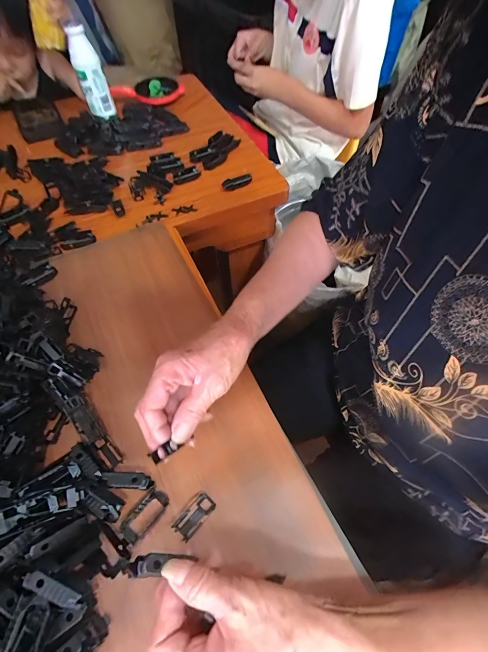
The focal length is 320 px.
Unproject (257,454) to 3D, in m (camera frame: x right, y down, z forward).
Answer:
(0.015, 0.134, 0.323)

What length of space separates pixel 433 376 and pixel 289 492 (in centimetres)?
17.4

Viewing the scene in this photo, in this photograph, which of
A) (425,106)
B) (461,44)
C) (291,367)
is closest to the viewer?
(461,44)

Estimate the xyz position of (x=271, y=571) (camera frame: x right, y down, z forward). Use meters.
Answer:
(0.024, 0.217, 0.267)

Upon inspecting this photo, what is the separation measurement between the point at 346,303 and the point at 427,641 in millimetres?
368

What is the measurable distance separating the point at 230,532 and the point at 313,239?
314 mm

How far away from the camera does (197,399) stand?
265 mm

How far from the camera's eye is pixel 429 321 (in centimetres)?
24.8

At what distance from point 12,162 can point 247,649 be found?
0.78 metres

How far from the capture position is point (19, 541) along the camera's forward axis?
9.97 inches

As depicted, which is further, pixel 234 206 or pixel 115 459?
pixel 234 206

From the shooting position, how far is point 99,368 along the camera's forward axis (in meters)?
0.38

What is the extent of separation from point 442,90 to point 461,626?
35.3 cm

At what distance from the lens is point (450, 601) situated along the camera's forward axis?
0.666 feet

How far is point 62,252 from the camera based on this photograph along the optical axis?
47.8cm

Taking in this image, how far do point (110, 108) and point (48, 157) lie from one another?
0.20 m

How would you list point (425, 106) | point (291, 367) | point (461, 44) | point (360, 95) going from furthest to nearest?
1. point (360, 95)
2. point (291, 367)
3. point (425, 106)
4. point (461, 44)

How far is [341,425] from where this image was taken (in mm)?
511

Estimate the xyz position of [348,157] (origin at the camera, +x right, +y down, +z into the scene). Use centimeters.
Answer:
(29.7, -47.3, 91.4)

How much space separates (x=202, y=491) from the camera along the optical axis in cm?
30.3

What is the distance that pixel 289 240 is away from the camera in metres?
0.37

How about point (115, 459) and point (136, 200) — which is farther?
point (136, 200)

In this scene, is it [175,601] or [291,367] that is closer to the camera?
[175,601]
